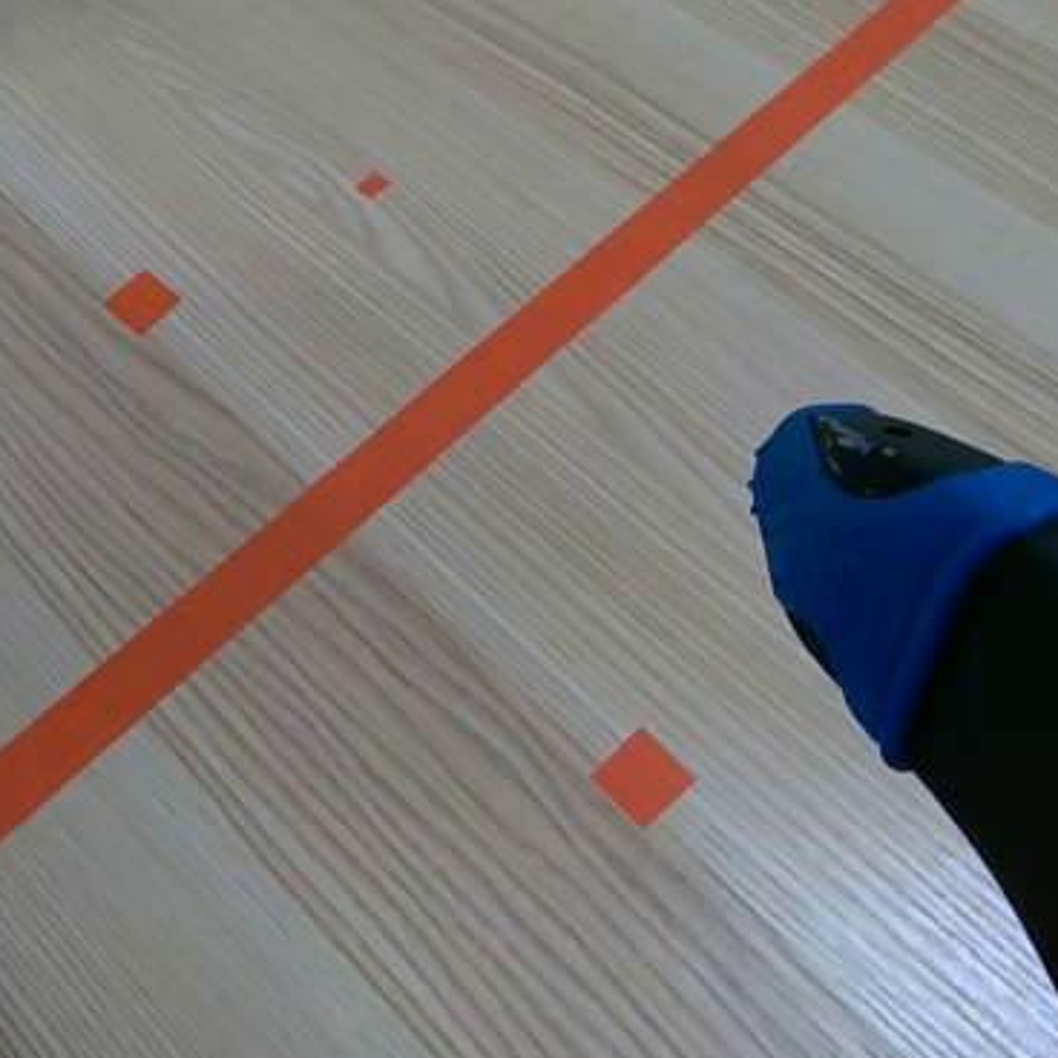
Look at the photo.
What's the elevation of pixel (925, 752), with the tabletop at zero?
206 mm.
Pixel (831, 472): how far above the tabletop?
215 mm.
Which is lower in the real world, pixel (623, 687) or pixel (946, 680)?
Pixel (623, 687).
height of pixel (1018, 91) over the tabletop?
0 mm.
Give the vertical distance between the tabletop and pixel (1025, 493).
226 mm.
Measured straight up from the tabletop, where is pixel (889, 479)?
220 mm.
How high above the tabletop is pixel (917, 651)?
215 mm.
